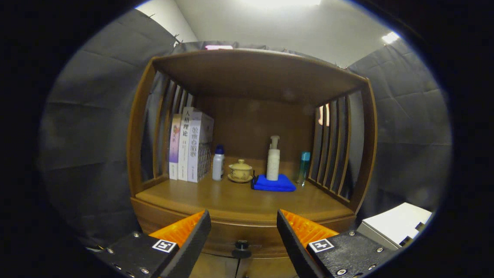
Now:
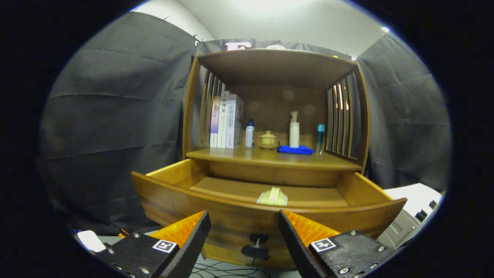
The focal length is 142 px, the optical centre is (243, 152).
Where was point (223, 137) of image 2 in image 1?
[184, 168]
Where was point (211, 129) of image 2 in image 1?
[169, 156]
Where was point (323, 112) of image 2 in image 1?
[309, 135]
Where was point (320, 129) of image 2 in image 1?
[304, 158]
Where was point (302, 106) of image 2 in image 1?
[284, 127]
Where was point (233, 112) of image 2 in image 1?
[197, 137]
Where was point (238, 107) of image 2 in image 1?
[204, 129]
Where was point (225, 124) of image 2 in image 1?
[186, 151]
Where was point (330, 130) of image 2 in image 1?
[315, 158]
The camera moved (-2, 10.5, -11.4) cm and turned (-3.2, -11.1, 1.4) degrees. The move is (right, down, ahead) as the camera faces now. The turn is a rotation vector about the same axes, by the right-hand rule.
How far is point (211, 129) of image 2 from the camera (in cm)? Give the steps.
Same point in image 1: (169, 156)
Lens distortion: too large to triangulate
Depth by eye ~ 55.7 cm
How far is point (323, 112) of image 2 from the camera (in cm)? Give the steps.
Same point in image 1: (309, 135)
Lens distortion: too large to triangulate
Depth by eye ~ 60.2 cm
